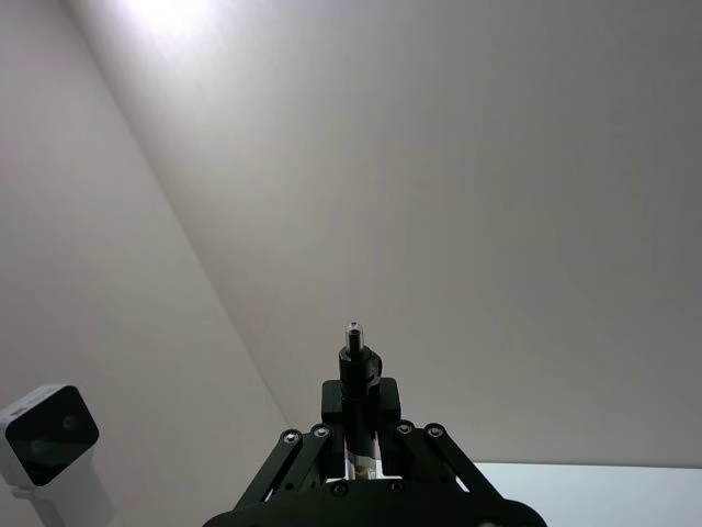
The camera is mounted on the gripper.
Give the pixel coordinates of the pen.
<352, 356>

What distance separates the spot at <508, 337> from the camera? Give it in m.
0.488

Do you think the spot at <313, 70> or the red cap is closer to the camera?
red cap not found

